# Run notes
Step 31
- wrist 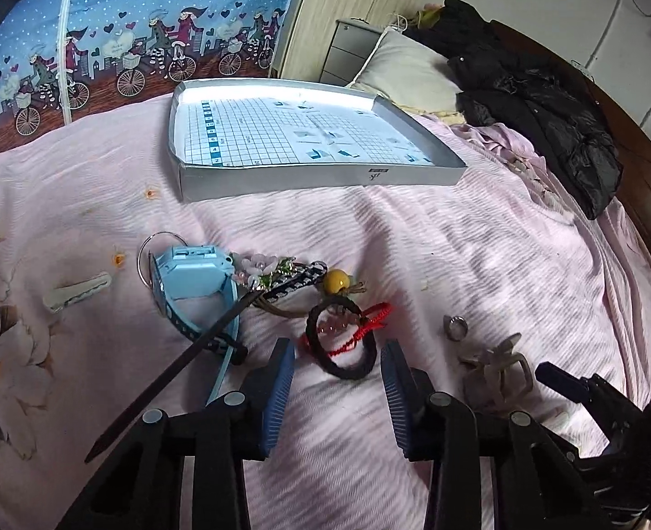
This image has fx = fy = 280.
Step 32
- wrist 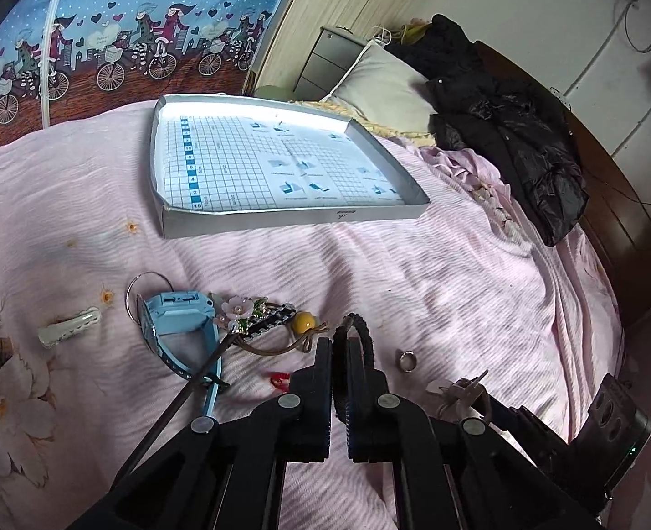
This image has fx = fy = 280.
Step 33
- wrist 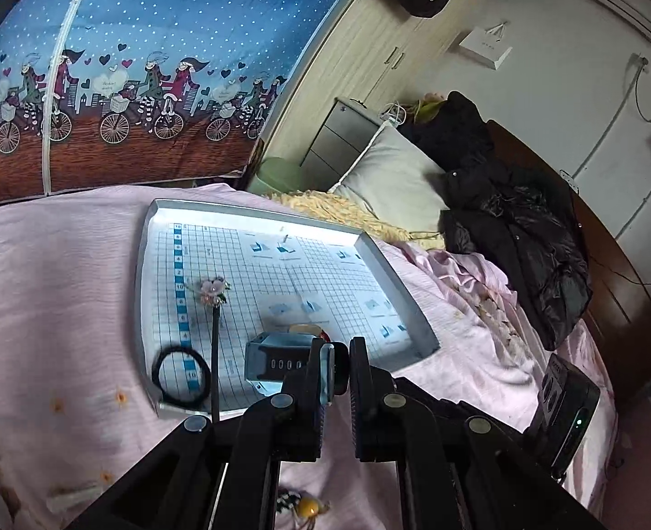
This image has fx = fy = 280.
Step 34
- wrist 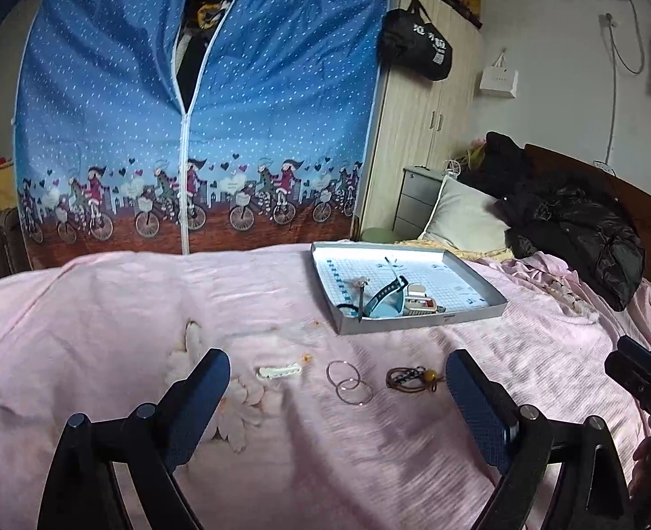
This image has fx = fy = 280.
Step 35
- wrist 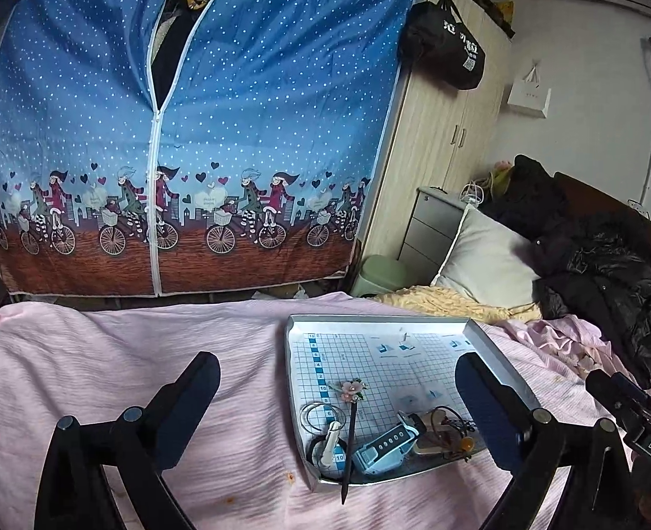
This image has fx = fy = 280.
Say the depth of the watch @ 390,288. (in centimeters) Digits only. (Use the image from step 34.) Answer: 40.6
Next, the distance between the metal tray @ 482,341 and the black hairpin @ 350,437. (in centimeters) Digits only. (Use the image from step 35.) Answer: 32.9
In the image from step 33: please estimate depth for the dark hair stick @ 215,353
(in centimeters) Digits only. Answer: 21.2
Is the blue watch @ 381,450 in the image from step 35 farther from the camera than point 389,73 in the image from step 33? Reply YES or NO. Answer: NO
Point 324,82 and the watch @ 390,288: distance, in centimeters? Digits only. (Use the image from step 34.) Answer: 90.1
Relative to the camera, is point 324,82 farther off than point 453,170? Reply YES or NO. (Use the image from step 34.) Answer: NO
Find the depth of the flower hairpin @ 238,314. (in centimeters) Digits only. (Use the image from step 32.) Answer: 19.7
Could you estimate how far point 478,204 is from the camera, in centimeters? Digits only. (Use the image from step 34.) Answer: 93.5
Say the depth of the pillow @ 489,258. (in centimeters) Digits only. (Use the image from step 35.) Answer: 74.5
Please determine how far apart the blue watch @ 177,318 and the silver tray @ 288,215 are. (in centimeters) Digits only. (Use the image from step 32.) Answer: 13.8
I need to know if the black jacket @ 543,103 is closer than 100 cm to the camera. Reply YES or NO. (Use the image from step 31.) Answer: YES
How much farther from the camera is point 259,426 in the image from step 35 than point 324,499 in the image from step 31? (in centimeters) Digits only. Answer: 15.9
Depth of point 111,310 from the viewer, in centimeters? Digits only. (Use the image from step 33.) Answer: 20.2
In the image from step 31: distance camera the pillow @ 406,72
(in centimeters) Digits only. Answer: 65.3
